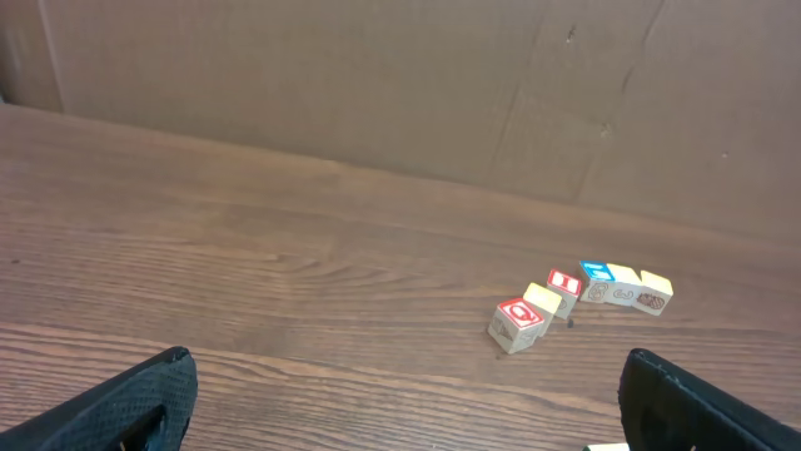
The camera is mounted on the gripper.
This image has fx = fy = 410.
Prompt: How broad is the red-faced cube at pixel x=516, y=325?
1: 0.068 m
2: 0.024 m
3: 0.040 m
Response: 3: 0.040 m

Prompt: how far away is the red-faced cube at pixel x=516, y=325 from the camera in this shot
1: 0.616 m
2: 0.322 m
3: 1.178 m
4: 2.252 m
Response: 2: 0.322 m

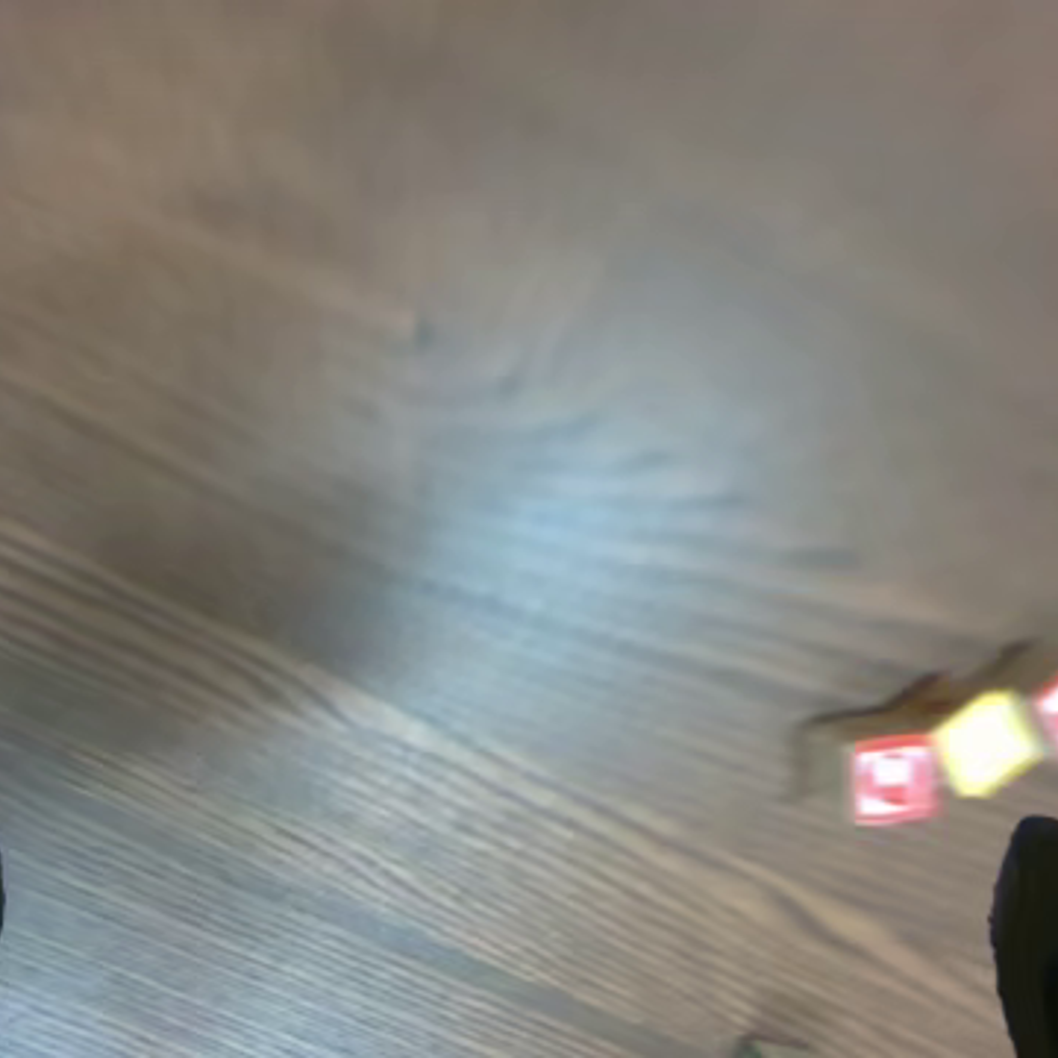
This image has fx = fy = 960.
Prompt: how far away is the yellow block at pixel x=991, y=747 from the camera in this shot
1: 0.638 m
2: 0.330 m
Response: 2: 0.330 m

